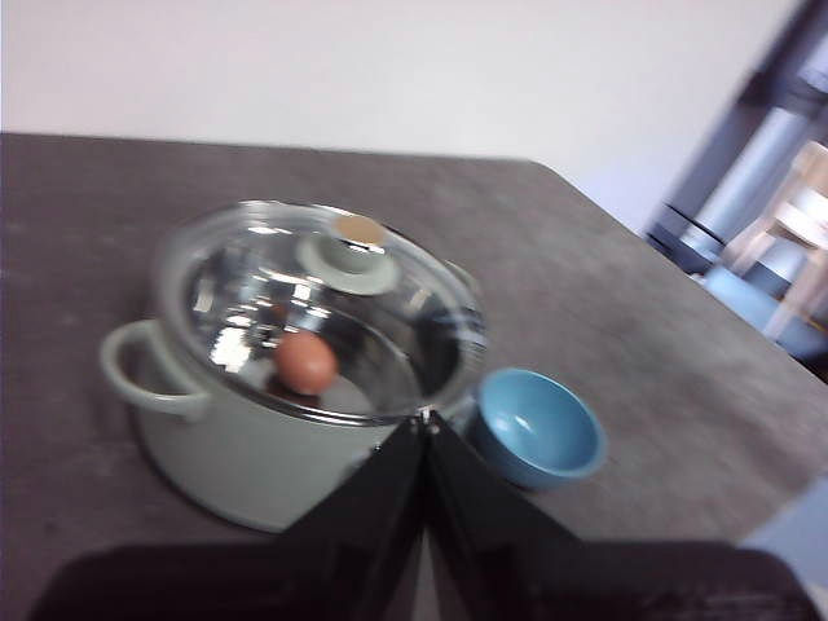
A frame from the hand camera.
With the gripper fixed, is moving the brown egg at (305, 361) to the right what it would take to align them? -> yes
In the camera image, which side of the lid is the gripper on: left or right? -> right
